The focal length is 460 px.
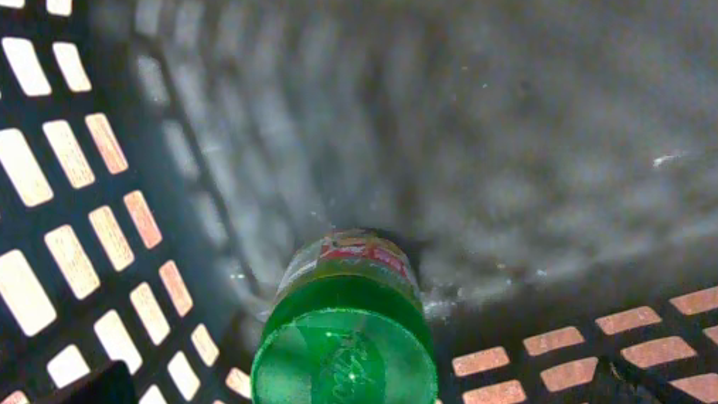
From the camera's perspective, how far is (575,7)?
0.201 meters

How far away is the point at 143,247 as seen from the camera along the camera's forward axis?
19.9 centimetres

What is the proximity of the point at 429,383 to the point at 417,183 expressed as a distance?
0.097m

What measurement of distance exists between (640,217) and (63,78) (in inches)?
10.40

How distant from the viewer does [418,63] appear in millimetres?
209

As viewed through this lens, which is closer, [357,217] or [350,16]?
[350,16]

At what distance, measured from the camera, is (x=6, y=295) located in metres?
0.136

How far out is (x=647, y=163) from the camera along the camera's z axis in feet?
0.710

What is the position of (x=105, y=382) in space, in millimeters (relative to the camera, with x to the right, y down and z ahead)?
(-47, 33, 84)

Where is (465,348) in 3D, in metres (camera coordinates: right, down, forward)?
(0.055, 0.075, 0.232)

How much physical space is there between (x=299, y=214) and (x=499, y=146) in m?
0.101

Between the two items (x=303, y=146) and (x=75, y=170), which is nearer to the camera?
(x=75, y=170)

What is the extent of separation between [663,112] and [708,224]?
64mm

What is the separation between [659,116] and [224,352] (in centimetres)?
23.8

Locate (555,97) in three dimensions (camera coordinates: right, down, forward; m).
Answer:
(0.090, -0.048, 0.210)

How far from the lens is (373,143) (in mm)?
218

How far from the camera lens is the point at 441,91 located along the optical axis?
0.212 metres

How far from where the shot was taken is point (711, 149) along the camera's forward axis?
0.214 meters

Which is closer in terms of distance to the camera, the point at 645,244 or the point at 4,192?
the point at 4,192

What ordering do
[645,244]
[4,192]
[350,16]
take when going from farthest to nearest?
[645,244] → [350,16] → [4,192]

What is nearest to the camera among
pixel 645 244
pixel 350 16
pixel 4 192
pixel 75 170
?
pixel 4 192

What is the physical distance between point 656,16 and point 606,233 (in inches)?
3.95

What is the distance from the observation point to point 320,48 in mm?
209
